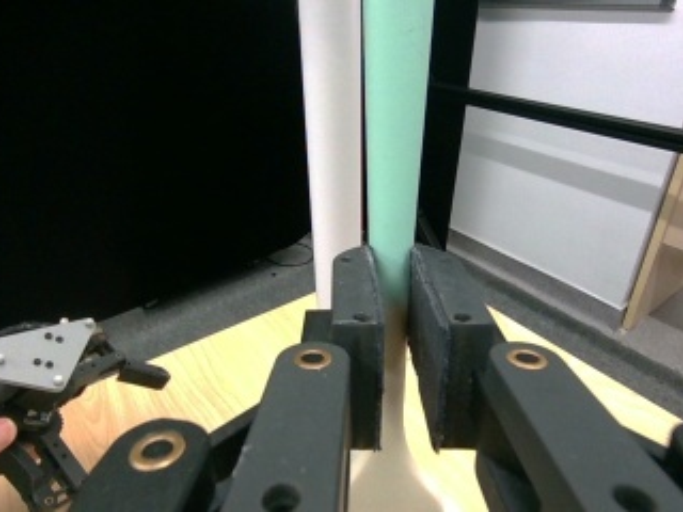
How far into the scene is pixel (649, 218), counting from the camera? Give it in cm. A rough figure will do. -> Approx. 127 cm.
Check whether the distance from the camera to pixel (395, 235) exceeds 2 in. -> Yep.
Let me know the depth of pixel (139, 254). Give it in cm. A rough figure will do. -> Approx. 144 cm.
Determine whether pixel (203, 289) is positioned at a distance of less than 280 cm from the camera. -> Yep.
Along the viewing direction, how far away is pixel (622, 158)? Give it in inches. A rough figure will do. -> Approx. 50 in.
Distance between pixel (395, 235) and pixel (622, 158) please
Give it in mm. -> Approx. 1437 mm.
